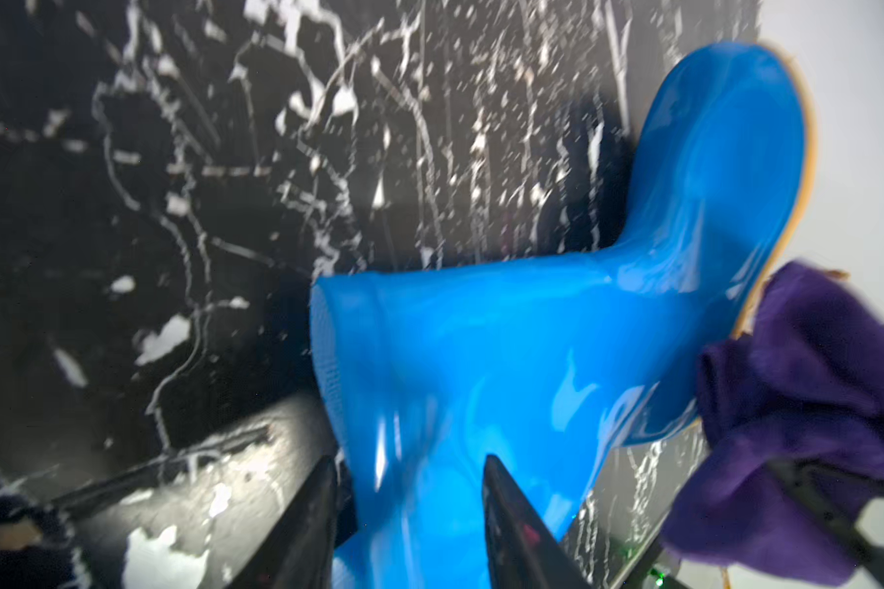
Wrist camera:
**Question:** Which is closer to the manipulator's fingertips, the purple cloth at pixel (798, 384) or the glossy blue rubber boot?
**Answer:** The glossy blue rubber boot is the closer one.

